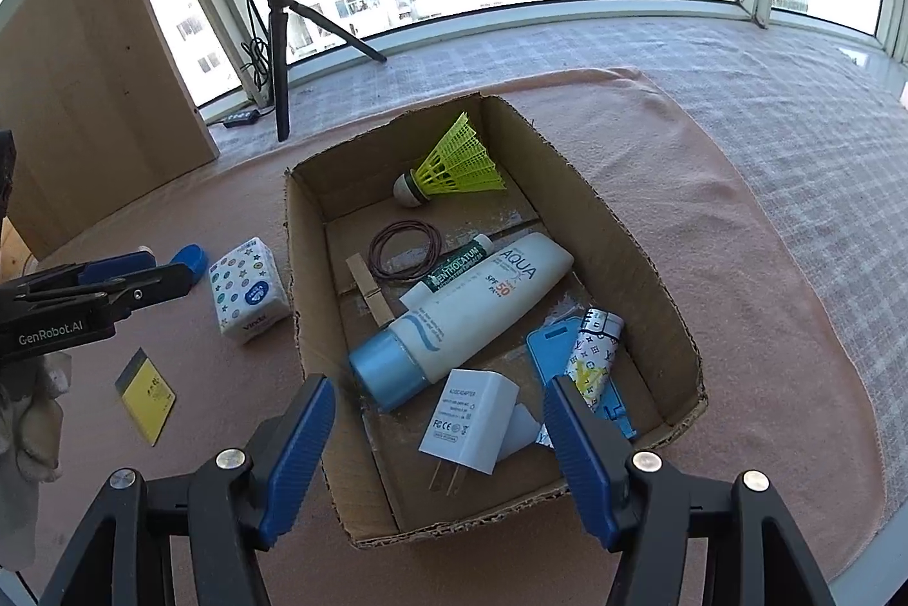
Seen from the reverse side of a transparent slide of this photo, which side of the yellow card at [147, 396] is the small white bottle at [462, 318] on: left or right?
left
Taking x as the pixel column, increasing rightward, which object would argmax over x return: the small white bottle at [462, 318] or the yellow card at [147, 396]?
the small white bottle
